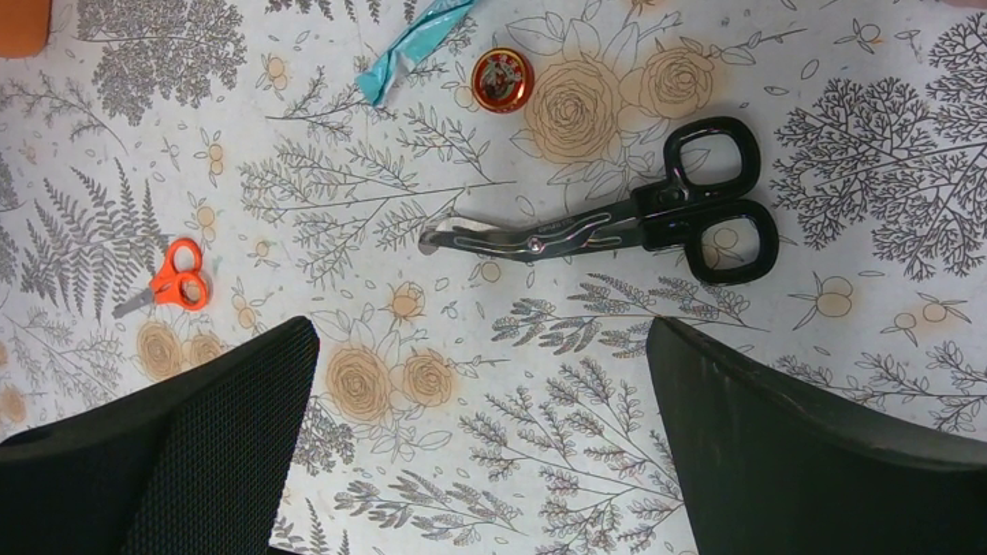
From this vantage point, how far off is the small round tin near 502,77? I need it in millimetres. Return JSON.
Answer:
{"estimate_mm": 240}
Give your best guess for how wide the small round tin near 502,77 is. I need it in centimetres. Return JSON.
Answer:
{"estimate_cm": 2.6}
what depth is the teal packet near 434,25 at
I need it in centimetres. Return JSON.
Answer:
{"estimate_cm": 24.4}
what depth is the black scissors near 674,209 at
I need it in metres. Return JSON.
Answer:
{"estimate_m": 0.224}
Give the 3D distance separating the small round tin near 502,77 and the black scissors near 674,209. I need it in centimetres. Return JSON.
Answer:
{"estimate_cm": 8.7}
